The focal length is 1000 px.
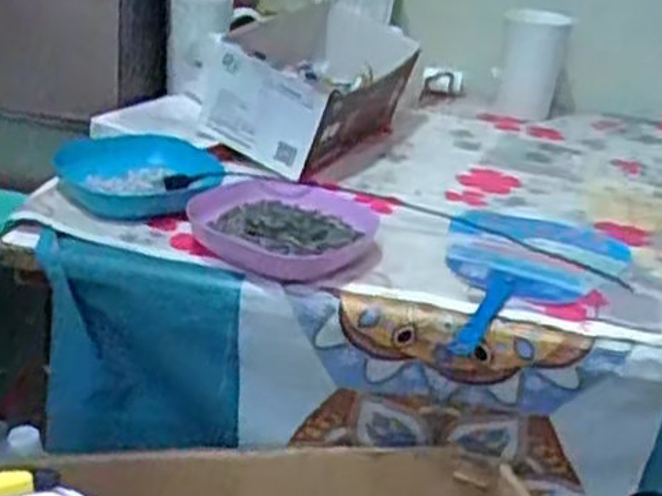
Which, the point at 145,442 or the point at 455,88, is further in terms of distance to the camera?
the point at 455,88

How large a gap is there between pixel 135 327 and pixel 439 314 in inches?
9.20

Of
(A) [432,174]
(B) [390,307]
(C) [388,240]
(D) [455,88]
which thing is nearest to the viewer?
(B) [390,307]

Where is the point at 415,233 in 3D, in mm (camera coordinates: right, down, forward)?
(71, -12, 846)

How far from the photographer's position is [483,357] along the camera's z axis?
0.738 m

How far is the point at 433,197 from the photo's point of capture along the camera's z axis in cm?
90.7

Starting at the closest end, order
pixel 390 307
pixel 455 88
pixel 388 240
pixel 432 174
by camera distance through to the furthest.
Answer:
pixel 390 307, pixel 388 240, pixel 432 174, pixel 455 88

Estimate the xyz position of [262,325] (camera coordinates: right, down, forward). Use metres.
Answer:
(-0.051, 0.058, 0.751)

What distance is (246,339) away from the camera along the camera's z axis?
0.763 meters

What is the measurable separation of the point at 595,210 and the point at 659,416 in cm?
25.7

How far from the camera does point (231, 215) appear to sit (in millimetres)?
821

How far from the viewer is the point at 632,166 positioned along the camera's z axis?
107.5cm

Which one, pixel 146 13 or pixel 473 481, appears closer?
pixel 473 481

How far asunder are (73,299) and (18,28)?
1.142ft

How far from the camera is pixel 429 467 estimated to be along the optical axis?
808 mm

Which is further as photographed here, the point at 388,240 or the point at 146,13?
the point at 146,13

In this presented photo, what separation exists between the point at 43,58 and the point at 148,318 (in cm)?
35.8

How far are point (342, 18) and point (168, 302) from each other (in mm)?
441

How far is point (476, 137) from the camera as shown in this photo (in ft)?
3.597

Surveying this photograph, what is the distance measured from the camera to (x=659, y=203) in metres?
0.979

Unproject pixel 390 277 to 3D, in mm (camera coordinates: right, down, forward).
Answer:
(46, 23, 771)

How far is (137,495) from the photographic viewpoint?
799 mm

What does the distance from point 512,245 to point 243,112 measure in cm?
27.1
